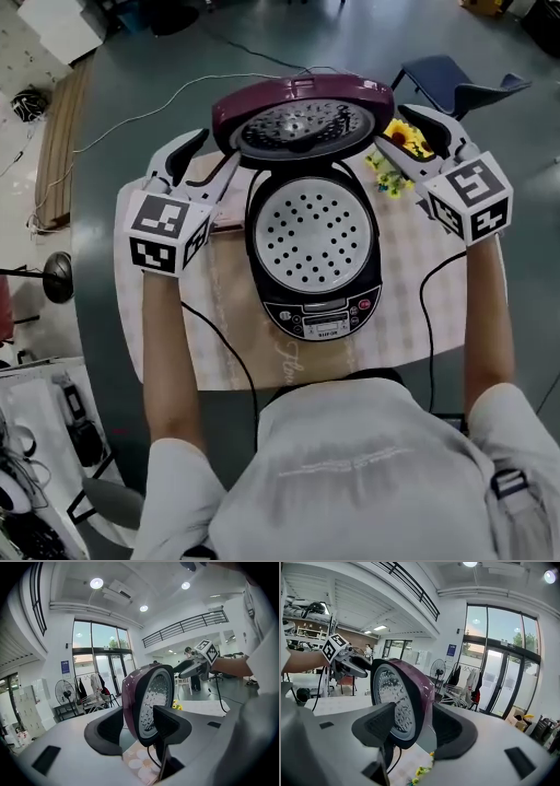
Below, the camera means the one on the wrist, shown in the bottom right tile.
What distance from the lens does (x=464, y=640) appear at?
8.891 feet

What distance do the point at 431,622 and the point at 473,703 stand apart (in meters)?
2.83

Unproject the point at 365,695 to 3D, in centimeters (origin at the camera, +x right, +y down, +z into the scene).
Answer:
(-174.7, 71.0, 202.2)

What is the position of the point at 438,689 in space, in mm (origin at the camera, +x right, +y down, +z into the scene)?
(726, 646, 3070)

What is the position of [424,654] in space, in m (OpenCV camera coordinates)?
(0.204, -0.800, 3.090)

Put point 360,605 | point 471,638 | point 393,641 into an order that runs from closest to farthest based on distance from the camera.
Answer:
point 360,605
point 471,638
point 393,641

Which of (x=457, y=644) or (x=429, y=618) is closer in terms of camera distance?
(x=429, y=618)

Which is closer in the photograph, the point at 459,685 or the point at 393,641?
the point at 459,685

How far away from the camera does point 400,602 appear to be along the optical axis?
51.41 inches

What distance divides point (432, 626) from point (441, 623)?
2.632 feet

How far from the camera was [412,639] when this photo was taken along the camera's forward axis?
3882 mm

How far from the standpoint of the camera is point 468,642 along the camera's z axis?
2678 millimetres

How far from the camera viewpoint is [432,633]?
274.4 cm

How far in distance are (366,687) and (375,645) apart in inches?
170.18

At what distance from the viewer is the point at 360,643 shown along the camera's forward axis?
4.46 metres

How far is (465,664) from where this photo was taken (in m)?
2.63

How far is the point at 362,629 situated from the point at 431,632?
16.048 feet

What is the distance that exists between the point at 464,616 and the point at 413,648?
2.86 m

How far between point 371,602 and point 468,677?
4147 millimetres

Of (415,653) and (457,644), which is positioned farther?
(415,653)

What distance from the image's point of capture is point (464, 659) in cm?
277.2

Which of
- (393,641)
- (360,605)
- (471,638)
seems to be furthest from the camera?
(393,641)

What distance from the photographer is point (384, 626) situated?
264.8 cm
